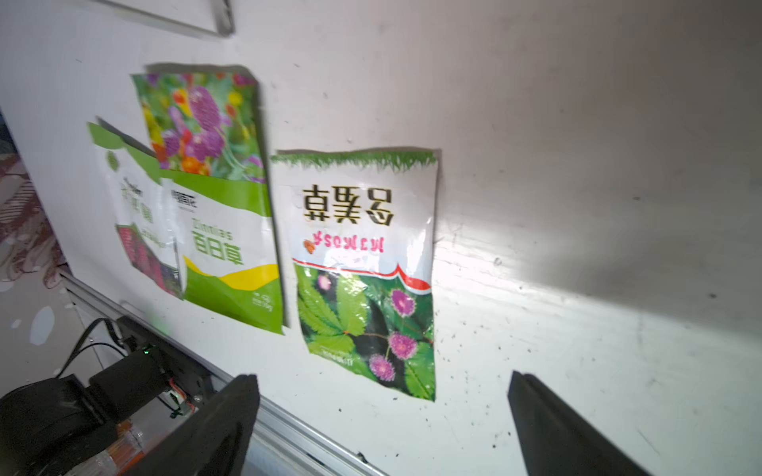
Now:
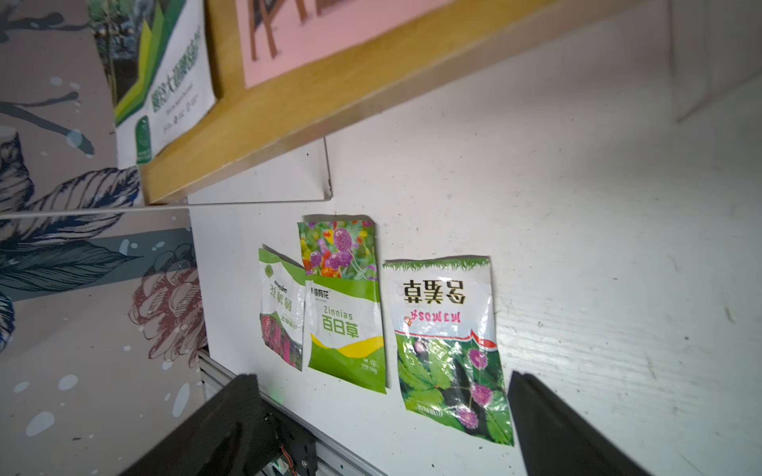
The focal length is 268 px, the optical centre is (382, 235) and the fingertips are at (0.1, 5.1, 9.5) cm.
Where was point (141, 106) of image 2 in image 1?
out of view
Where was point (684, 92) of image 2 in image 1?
out of view
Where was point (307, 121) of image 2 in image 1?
out of view
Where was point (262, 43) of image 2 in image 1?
out of view
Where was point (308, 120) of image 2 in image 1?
out of view
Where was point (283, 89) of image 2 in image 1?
out of view
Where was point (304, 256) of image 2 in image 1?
[153, 138]
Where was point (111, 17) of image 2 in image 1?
out of view
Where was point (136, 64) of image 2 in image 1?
out of view
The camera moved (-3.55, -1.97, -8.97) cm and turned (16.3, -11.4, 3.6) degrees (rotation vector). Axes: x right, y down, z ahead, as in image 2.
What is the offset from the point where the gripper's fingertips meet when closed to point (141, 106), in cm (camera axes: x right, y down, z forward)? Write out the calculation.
Same point in image 1: out of view, so can't triangulate
Estimated depth: about 15.0 cm
Right of the camera: about -13.6 cm
Down from the camera: about -6.8 cm
Offset = (right, down, depth) - fingertips = (-13.6, -6.8, 15.0) - (0.1, 5.1, 9.5) = (-13.7, -11.9, 5.5) cm
Is that point where the fingertips would close? no
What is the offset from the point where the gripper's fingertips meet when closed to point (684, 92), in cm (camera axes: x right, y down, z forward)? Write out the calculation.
Same point in image 1: out of view, so can't triangulate
Estimated depth: about 14.2 cm
Right of the camera: about 16.1 cm
Down from the camera: about -7.1 cm
Offset = (right, down, depth) - fingertips = (16.1, -7.1, 14.2) - (0.1, 5.1, 9.5) = (16.0, -12.2, 4.7) cm
Is that point where the fingertips would close? no
